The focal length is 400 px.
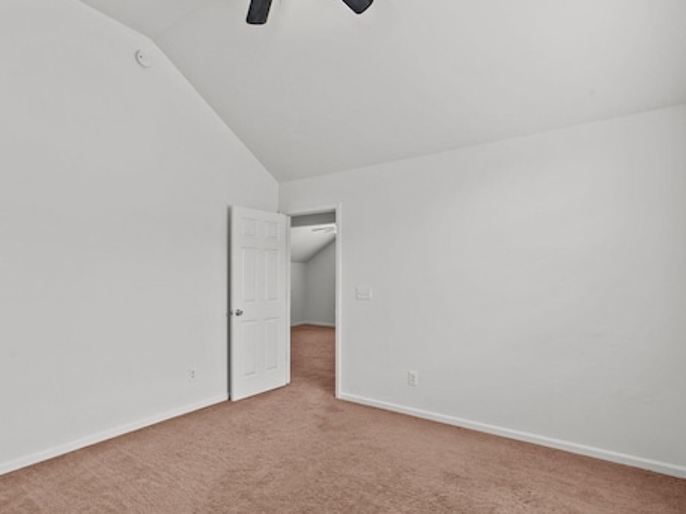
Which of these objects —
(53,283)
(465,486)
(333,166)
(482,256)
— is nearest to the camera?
(465,486)

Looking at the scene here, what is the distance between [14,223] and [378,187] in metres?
2.89

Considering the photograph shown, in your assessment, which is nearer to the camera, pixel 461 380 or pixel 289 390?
pixel 461 380

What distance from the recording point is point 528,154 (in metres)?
3.15

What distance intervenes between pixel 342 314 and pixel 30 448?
2.70m

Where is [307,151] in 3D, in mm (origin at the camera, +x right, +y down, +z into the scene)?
(-361, -1047, 4030)

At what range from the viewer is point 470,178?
134 inches

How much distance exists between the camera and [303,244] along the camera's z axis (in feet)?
29.7

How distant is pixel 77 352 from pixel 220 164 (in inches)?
83.8

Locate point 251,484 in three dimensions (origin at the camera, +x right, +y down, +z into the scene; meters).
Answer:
(-0.56, 1.39, 2.33)

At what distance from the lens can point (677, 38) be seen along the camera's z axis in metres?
2.32

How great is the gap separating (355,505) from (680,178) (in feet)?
9.22

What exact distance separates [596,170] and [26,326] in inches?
160

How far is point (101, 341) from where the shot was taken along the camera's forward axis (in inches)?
119

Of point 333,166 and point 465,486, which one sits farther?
point 333,166

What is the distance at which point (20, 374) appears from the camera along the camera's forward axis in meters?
2.57

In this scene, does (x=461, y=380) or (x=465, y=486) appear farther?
(x=461, y=380)

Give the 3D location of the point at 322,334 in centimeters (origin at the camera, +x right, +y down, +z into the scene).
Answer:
(-44, 166, 834)

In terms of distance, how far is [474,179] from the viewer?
11.1 feet

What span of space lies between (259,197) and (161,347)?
1903 millimetres

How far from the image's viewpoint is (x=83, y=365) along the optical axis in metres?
2.90

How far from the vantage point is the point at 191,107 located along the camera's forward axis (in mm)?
3771

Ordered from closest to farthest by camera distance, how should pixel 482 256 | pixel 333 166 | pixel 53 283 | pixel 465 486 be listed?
pixel 465 486
pixel 53 283
pixel 482 256
pixel 333 166
